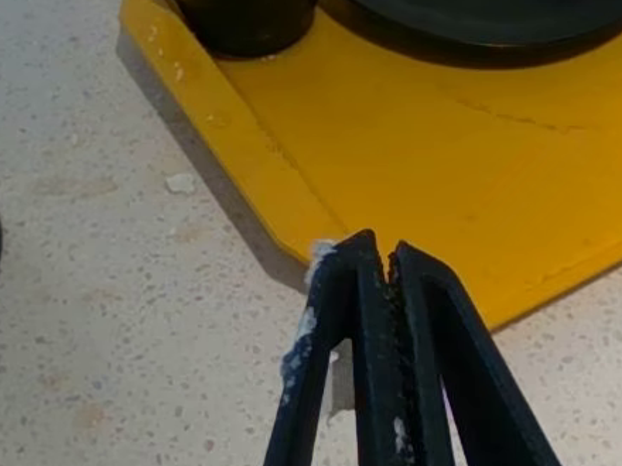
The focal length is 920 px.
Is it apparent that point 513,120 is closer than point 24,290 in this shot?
No

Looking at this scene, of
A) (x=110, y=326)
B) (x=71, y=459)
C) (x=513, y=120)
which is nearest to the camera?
(x=71, y=459)

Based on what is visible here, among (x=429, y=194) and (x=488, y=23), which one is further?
(x=488, y=23)

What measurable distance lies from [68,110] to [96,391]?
161 mm

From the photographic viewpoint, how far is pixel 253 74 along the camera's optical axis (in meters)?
0.468

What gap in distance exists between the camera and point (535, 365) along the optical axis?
0.364 m

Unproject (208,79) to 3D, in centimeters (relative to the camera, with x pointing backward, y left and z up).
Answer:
(-42.6, 4.7, 6.9)

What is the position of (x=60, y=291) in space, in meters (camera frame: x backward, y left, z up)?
(-0.387, 0.106, -0.025)

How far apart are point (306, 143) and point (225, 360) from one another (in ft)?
0.401

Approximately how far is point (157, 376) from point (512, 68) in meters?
0.239

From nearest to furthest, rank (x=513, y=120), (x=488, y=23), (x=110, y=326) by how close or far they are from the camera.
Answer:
(x=110, y=326) < (x=513, y=120) < (x=488, y=23)

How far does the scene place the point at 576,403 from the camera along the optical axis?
1.158 ft

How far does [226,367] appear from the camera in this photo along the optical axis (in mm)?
363

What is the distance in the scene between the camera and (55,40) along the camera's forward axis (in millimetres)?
490

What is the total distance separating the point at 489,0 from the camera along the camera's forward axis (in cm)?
49.2

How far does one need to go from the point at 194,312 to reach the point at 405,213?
0.103m

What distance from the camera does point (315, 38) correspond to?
0.485 meters

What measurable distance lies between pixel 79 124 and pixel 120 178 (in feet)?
0.141

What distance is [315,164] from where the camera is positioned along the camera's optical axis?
1.413ft

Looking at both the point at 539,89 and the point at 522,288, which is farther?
the point at 539,89

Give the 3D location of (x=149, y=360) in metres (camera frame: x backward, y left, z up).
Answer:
(-0.365, 0.065, -0.051)

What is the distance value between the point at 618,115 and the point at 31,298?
28.5 centimetres

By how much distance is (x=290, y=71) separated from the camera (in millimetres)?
470
